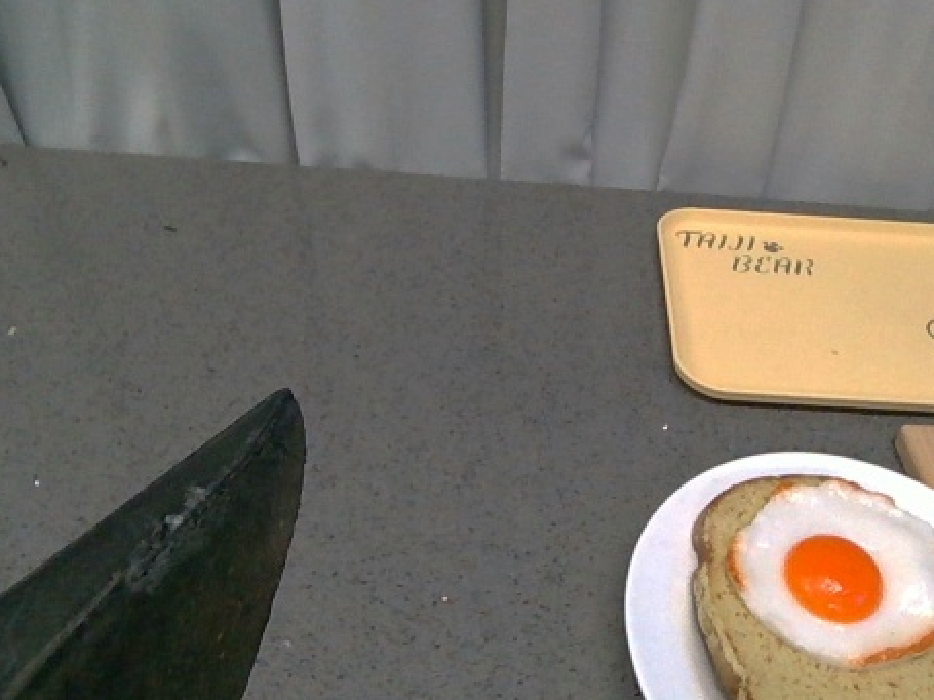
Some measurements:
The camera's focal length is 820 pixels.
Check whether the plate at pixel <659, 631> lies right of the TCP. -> Yes
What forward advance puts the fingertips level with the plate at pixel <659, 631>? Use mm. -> The along-axis distance from the fingertips to the plate at pixel <659, 631> works out to 147 millimeters.
